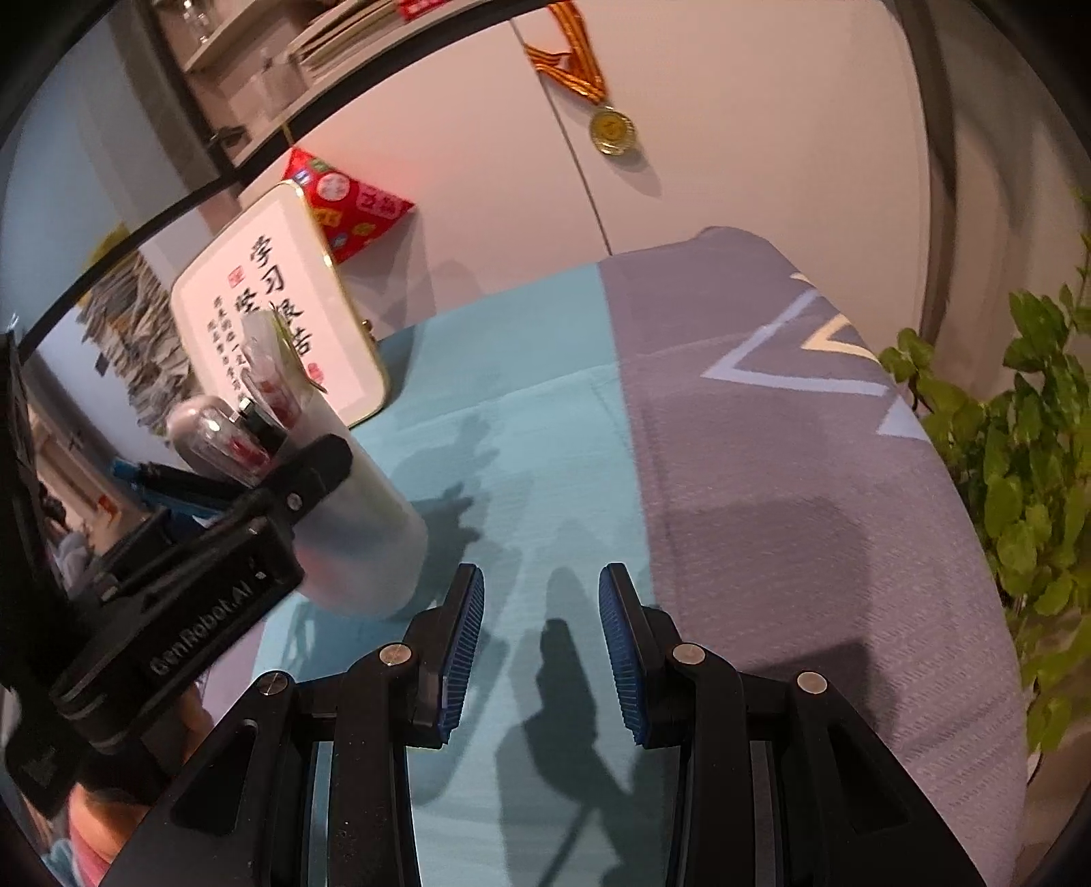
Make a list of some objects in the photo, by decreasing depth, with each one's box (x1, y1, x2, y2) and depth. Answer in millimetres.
gold medal: [590, 106, 636, 156], 383 mm
framed calligraphy sign: [170, 181, 389, 426], 279 mm
pen: [232, 397, 287, 456], 113 mm

